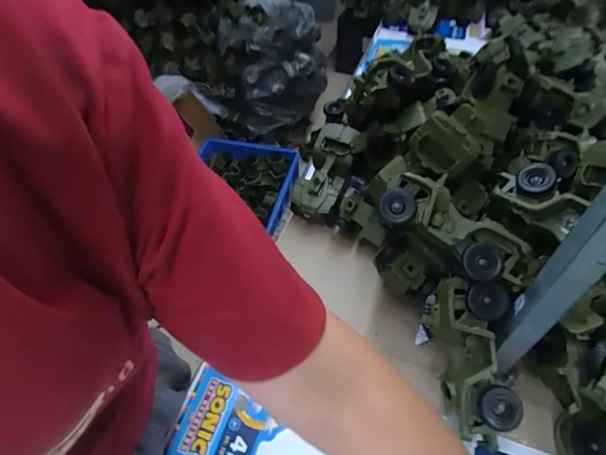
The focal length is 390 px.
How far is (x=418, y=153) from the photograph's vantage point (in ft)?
1.738

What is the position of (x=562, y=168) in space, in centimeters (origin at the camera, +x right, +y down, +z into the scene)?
(40.1, -9.1, 59.4)

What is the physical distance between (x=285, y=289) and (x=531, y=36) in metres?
1.252

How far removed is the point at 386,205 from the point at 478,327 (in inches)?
6.69

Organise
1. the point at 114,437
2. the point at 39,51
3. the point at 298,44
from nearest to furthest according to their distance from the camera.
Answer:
the point at 39,51
the point at 114,437
the point at 298,44

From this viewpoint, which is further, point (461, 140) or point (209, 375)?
point (209, 375)

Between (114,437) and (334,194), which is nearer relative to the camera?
(114,437)

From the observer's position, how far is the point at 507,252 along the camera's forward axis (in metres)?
0.443

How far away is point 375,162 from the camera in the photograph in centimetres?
66.6

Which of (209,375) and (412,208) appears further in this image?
(209,375)

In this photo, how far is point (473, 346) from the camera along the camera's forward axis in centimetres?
45.7

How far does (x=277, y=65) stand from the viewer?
5.243 feet

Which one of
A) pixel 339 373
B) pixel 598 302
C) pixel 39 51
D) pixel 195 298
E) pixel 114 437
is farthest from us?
pixel 598 302

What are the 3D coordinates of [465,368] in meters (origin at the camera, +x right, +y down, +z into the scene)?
(0.194, 0.167, 0.471)

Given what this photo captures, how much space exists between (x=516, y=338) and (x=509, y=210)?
0.153 meters

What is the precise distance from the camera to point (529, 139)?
60.2 centimetres

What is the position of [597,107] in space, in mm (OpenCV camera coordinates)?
(513, -209, 666)

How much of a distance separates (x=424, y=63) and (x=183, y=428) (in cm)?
64.0

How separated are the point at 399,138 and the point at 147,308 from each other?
51.0 cm

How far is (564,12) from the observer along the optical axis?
43.75 inches

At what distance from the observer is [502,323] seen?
1.431ft

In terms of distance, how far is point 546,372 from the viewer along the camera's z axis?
46.7cm

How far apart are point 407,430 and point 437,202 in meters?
0.293
